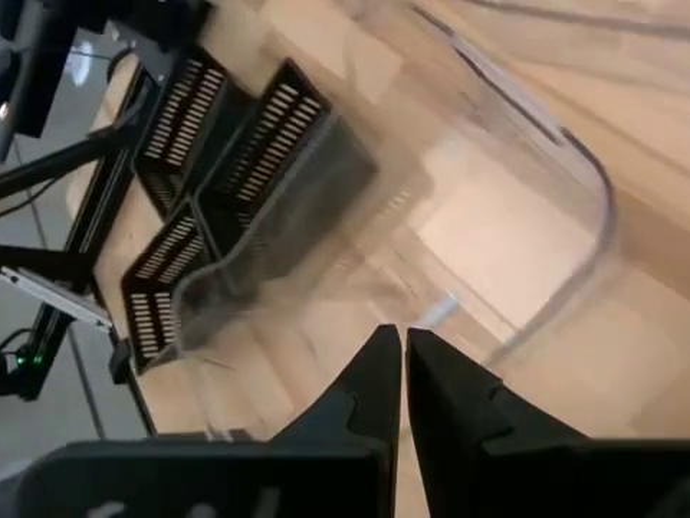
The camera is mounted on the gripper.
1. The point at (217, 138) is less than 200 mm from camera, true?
Nope
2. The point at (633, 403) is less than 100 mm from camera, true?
Nope
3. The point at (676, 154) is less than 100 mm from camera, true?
Nope
